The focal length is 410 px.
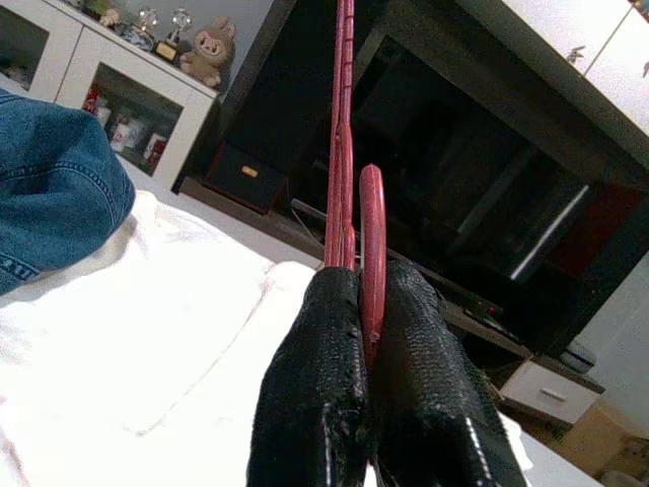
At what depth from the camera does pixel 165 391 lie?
27.0cm

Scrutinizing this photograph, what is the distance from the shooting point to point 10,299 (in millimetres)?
265

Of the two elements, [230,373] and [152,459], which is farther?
[230,373]

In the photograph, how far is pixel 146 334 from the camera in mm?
310

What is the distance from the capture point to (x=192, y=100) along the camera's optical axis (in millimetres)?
1176

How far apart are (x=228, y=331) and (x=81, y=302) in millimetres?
121

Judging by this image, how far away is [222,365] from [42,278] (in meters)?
0.148

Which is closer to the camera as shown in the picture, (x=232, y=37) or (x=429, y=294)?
(x=429, y=294)

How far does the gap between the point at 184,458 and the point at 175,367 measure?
3.26 inches

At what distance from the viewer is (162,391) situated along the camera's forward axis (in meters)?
0.268

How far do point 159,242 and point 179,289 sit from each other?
0.079 m

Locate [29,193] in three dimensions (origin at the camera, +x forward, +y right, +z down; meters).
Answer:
(0.291, -0.216, -0.032)

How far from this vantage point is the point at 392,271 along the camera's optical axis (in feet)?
0.269

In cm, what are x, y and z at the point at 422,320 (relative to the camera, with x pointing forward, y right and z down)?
(6.8, 1.6, 1.4)

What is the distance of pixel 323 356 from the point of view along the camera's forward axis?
0.200 ft

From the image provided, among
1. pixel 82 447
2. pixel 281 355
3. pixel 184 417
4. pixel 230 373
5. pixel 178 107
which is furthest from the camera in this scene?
pixel 178 107

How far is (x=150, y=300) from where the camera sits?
34.6cm

